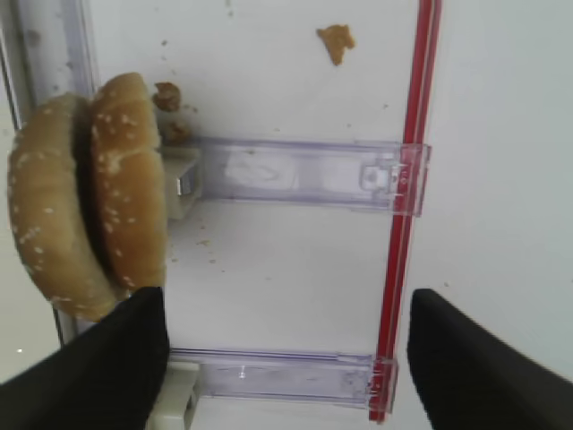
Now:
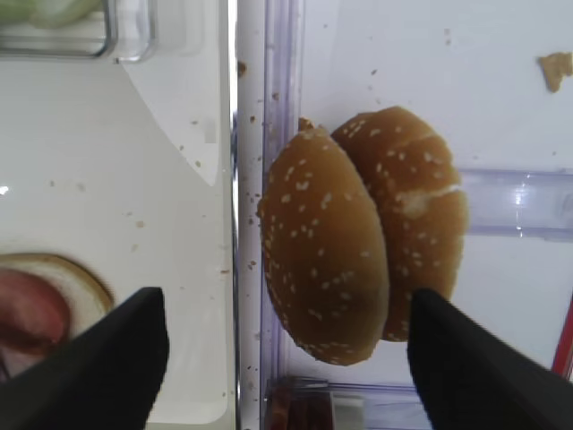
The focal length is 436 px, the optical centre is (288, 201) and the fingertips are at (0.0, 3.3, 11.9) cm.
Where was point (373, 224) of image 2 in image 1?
[61, 182]
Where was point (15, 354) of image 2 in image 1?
out of view
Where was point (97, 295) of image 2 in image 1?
out of view
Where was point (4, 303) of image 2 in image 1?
out of view
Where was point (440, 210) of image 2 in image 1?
[132, 169]
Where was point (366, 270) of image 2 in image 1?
[53, 225]
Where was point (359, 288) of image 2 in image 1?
[47, 242]
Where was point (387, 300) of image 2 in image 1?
[89, 255]
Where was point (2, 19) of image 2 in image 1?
out of view
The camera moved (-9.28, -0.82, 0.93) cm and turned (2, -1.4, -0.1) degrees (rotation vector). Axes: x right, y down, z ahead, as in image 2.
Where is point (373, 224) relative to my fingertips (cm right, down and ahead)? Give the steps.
In image 1: (61, 182)
Lens distortion: small
Corrected for the turn = (61, 182) rotated by (-2, 1.4, 0.1) degrees = (75, 197)
Disparity in x = 75 − 373 = -298 px
Pixels from centre = 75 − 288 = -213 px
Depth = (focal length × move right − pixels from centre × move ahead) ÷ disparity = (436 × (-9.28) − (-213) × 0.93) ÷ (-298) = (-4046.08 − (-198.09)) ÷ (-298) = -3847.99 ÷ (-298) = 12.9 cm
Right of the camera = (x − centre x) × depth ÷ focal length = (373 − 288) × 12.9 ÷ 436 = 2.5 cm
Down from the camera = (y − centre y) × depth ÷ focal length = (224 − 201) × 12.9 ÷ 436 = 0.7 cm
From the fingertips = (right, down, depth) − fingertips = (2.5, 0.7, 12.9) − (0.0, 3.3, 11.9) = (2.5, -2.6, 1.0) cm
Between the fingers? no
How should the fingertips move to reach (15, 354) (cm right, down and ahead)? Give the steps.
In image 1: out of view, so can't triangulate
Depth by eye ≈ 21.2 cm
Right of the camera ≈ -13.2 cm
Down from the camera ≈ 7.3 cm
From the fingertips = (right, down, depth) − fingertips = (-13.2, 7.3, 21.2) − (0.0, 3.3, 11.9) = (-13.2, 4.0, 9.3) cm
Between the fingers? no
